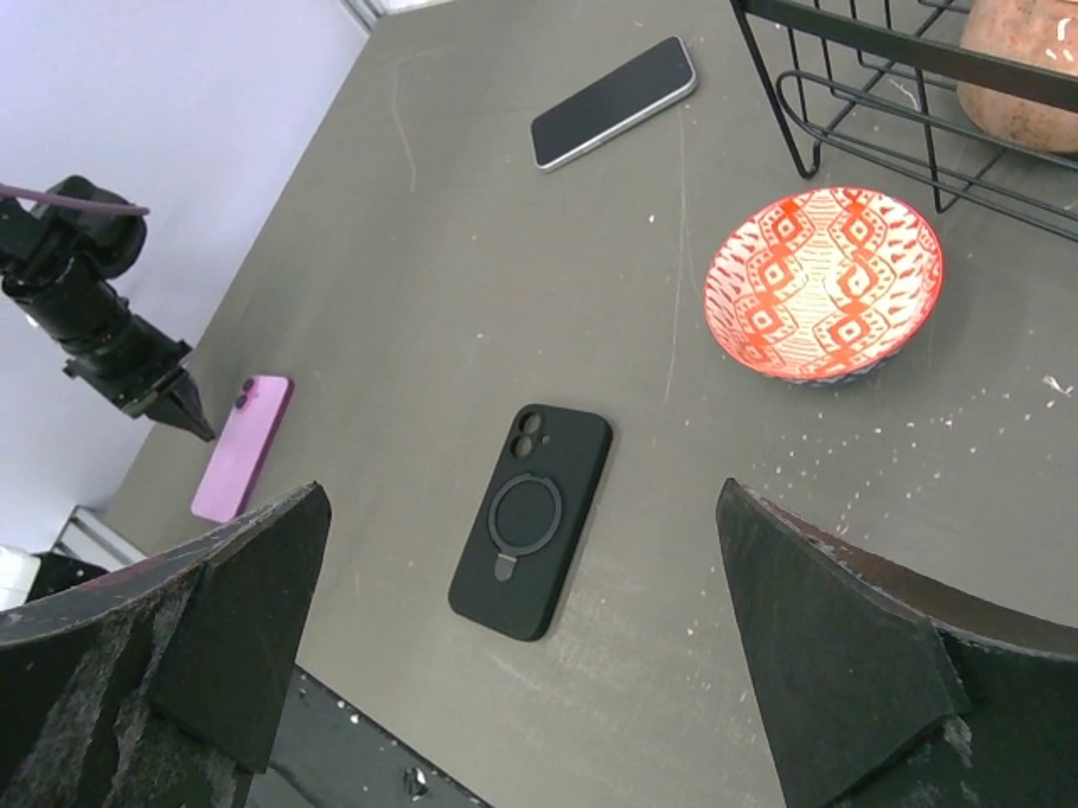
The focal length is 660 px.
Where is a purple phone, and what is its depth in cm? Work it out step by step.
Pixel: (256, 413)
Opposite edges: (211, 519), (272, 375)
Apparent size = √((272 − 211)² + (519 − 375)²) = 156 px
Real size ≈ 14.5 cm
Depth = focal length × real size ÷ apparent size = 660 × 14.5 ÷ 156 = 61.3 cm
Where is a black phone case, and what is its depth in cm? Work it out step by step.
Pixel: (507, 584)
Opposite edges: (492, 628), (568, 409)
Apparent size = √((568 − 492)² + (628 − 409)²) = 232 px
Real size ≈ 14.9 cm
Depth = focal length × real size ÷ apparent size = 660 × 14.9 ÷ 232 = 42.4 cm
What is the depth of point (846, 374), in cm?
32.1
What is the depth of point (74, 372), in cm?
57.7
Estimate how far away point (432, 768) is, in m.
0.402
